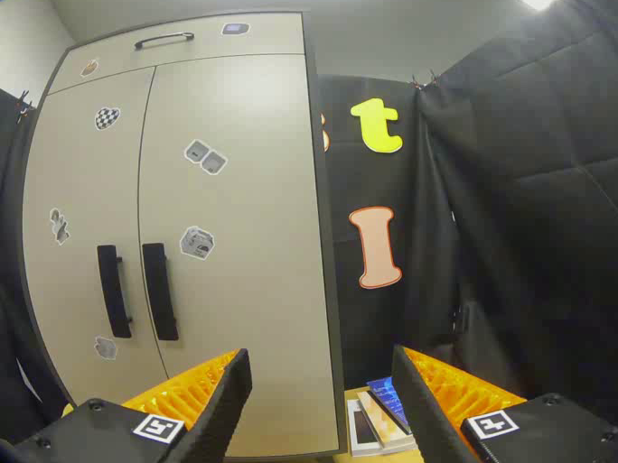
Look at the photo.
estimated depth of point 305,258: 37.4 cm
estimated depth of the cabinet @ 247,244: 36.2 cm
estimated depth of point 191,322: 34.1 cm
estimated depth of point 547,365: 52.4 cm
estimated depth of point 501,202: 73.2 cm
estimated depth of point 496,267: 77.9 cm
